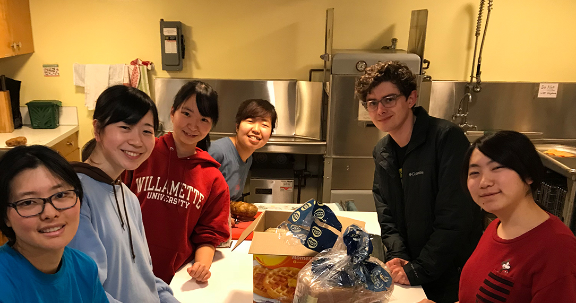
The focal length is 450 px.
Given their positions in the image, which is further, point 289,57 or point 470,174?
point 289,57

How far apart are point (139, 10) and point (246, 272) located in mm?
2840

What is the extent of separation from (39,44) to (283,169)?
2.32 meters

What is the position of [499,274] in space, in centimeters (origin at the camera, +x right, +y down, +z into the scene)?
(56, 33, 123)

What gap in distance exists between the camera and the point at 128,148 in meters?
1.23

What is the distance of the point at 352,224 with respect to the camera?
4.13 ft

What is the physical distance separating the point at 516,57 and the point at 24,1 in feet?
13.3

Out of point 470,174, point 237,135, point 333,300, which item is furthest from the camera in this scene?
point 237,135

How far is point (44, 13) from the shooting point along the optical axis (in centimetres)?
360

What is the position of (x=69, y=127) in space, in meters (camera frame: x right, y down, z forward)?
(-1.87, -0.21, 3.73)

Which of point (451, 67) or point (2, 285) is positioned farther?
point (451, 67)

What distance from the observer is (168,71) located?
3.76 metres

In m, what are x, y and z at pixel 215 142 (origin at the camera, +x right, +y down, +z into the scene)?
(-0.36, -0.04, 2.19)

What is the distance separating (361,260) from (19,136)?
3.22 m

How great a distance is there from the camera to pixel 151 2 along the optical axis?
363 cm

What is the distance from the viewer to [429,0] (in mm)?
3682

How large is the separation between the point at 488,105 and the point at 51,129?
367 cm

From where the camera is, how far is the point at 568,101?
12.7ft

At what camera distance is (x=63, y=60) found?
3698 mm

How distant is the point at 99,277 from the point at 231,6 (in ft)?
9.79

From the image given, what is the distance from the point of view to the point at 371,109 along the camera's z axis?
172cm

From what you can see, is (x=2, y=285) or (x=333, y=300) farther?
(x=333, y=300)

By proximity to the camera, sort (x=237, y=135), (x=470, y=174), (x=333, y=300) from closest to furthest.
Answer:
1. (x=333, y=300)
2. (x=470, y=174)
3. (x=237, y=135)
